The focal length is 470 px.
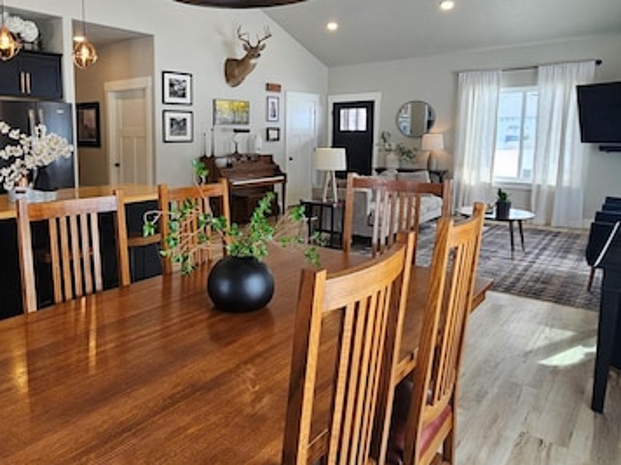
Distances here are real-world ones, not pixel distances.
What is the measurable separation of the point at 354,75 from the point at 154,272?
21.2 ft

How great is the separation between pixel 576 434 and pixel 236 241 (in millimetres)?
1898

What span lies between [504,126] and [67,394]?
7.93 m

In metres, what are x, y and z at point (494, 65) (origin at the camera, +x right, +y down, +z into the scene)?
(2.72, -2.63, 7.72)

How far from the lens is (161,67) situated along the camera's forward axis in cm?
563

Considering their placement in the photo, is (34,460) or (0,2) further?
(0,2)

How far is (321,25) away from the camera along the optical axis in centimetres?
737

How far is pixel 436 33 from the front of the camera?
24.0ft

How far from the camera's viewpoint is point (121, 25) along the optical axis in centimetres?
502

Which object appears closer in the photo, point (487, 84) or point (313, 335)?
point (313, 335)

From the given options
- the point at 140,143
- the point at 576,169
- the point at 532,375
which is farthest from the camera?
the point at 576,169

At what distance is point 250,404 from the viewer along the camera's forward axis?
1055 mm

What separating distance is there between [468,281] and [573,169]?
6.68m

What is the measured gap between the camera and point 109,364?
45.5 inches

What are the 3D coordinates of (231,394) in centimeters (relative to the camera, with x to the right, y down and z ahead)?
(-19, 36, 108)

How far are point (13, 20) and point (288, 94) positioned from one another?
15.5 ft

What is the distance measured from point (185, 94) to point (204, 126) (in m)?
0.55

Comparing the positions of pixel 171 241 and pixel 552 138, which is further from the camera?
pixel 552 138

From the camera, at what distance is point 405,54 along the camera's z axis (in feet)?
26.7

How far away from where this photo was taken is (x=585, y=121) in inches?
276

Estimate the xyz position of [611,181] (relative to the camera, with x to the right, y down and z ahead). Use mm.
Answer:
(3978, -767, 7386)

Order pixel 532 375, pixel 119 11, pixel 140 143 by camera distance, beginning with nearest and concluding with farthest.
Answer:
1. pixel 532 375
2. pixel 119 11
3. pixel 140 143

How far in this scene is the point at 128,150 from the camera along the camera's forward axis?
6.25 metres
